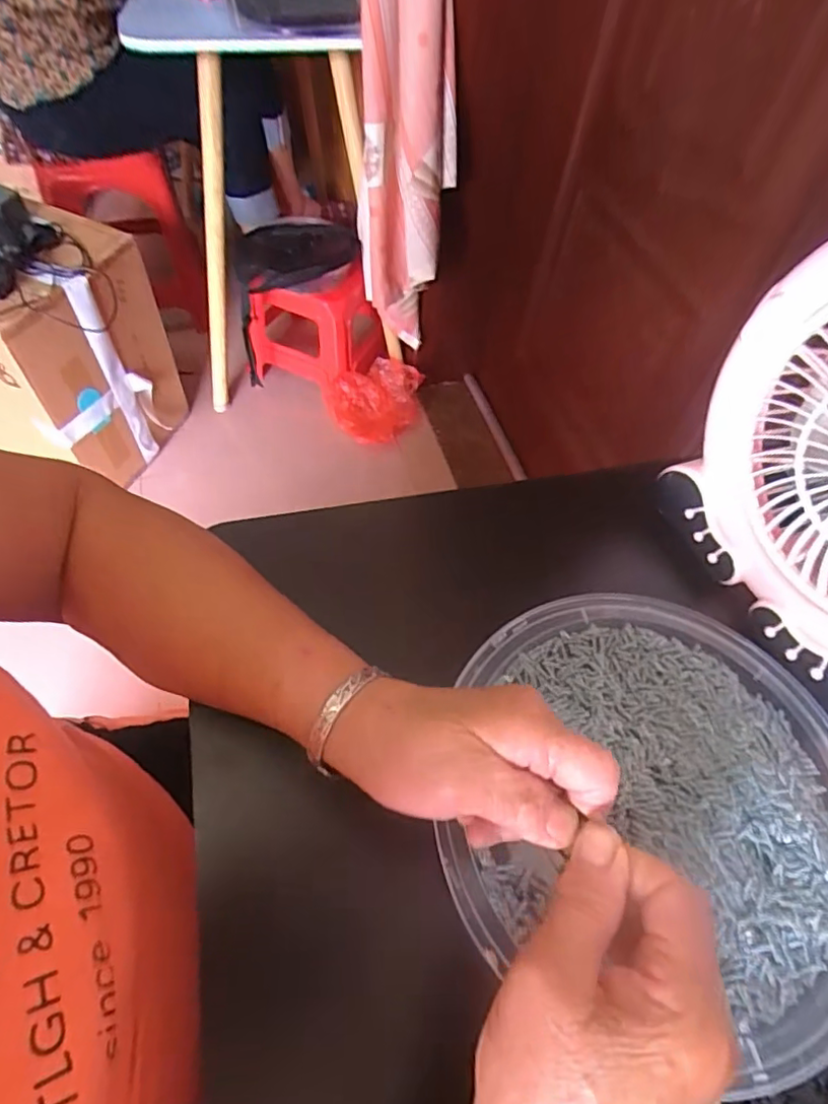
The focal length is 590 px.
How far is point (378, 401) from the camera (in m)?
1.410
